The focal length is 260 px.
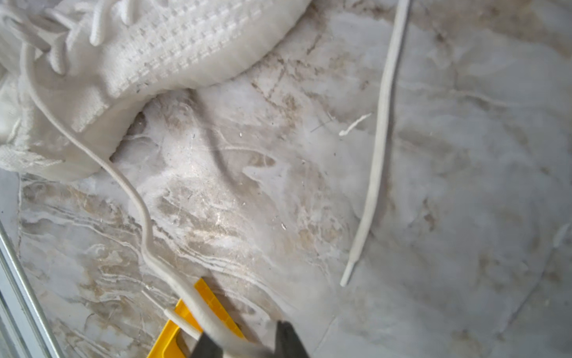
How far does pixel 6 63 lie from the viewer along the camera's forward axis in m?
0.113

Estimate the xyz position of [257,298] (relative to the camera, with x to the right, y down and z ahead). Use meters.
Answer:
(-0.020, 0.073, 0.171)

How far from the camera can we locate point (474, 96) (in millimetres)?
138

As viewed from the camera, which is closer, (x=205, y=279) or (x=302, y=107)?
(x=302, y=107)

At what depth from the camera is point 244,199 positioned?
16.4 centimetres

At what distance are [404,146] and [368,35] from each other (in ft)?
0.181

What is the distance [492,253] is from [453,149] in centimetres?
5.1

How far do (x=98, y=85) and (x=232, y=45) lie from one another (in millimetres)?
72

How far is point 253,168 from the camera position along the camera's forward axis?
16.1cm

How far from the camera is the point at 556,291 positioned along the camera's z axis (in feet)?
0.465

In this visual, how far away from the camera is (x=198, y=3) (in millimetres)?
116

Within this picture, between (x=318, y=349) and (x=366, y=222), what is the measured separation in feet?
0.272

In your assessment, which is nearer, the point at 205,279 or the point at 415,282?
the point at 415,282

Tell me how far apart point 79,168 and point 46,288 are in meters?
0.138

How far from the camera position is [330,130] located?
0.150 meters

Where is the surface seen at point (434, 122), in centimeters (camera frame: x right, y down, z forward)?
(7.1, -2.5, 14.1)

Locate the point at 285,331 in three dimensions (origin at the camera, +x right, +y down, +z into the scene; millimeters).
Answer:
(-1, 46, 86)

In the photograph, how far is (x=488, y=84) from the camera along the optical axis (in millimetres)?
136

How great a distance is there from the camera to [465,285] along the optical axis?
148mm

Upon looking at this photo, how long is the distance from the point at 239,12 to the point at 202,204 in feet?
0.345

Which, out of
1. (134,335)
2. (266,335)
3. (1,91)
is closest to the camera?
(1,91)

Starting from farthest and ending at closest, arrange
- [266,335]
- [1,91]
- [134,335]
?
[134,335]
[266,335]
[1,91]

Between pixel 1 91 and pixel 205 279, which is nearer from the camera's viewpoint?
pixel 1 91
